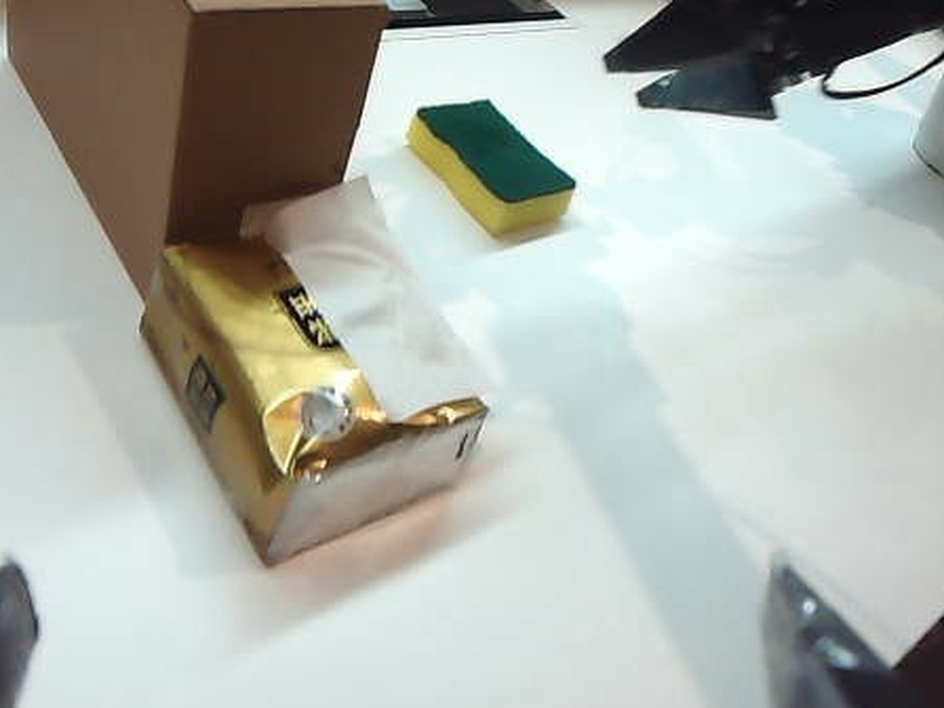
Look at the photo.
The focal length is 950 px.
Prompt: box visible? (yes/no)
Response: Yes

Prompt: At which pixel can you see the tissue pack, and how far away, in m?
Response: (310,397), 0.38 metres

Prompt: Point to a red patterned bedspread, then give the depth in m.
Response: Not in view

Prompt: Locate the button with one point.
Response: Not in this picture

